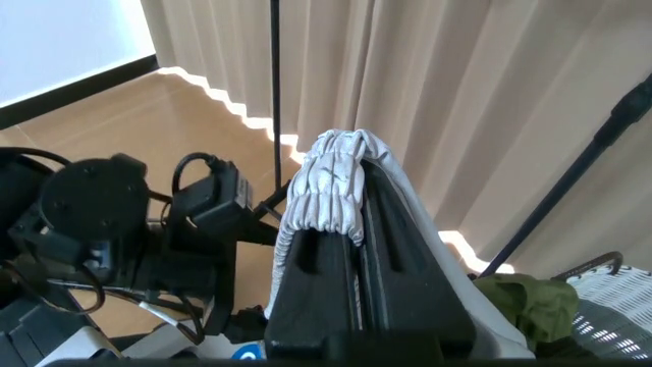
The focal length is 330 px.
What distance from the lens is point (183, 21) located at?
1.294 meters

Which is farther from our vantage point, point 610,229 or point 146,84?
point 146,84

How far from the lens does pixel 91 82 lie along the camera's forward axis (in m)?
1.659

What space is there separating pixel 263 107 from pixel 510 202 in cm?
97.2

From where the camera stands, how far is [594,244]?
0.772 m

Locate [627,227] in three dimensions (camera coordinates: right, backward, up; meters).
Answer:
(0.661, -0.706, -0.092)

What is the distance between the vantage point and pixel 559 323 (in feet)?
1.757

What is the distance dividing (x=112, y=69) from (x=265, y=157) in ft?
3.502

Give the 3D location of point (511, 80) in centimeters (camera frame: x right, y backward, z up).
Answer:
(44.8, -77.4, 25.1)

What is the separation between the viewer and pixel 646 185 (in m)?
0.782

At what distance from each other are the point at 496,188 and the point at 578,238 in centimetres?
25.2

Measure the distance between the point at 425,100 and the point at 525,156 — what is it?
0.306m

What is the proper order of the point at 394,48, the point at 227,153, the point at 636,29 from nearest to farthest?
the point at 636,29, the point at 394,48, the point at 227,153

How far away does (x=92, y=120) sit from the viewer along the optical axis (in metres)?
1.492

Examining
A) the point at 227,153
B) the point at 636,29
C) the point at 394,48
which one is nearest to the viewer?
the point at 636,29

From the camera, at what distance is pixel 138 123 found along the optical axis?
1.482m

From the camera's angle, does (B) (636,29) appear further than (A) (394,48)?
No

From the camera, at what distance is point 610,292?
694mm

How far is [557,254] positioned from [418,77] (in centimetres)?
60.4

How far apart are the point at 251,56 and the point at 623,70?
3.455ft

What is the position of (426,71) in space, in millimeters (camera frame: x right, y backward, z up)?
(269, -858, 297)

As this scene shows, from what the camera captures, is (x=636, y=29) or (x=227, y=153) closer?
(x=636, y=29)

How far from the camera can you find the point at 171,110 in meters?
1.540
